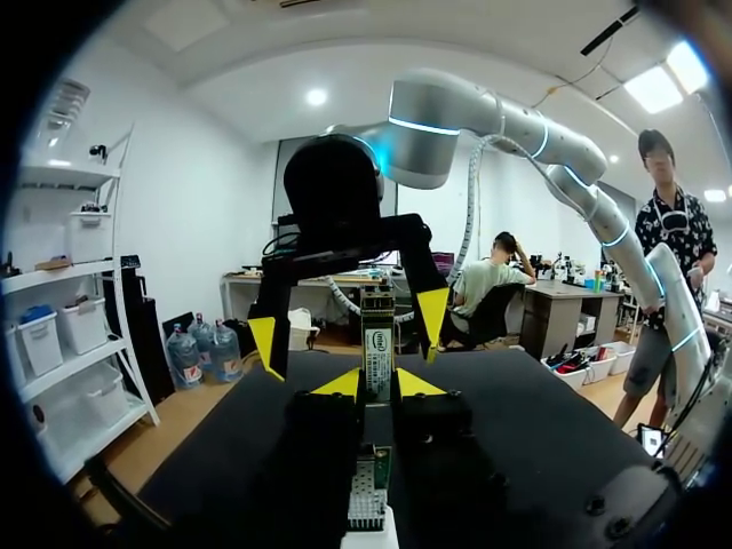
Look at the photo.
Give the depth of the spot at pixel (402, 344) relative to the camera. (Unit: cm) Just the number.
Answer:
165.5
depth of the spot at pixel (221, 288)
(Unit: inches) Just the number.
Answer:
92.1
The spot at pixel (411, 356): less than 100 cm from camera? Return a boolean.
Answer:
True
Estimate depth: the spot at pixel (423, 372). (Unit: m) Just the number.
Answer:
0.492
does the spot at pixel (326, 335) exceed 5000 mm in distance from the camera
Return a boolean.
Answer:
False
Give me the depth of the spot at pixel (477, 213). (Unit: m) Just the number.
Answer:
2.793
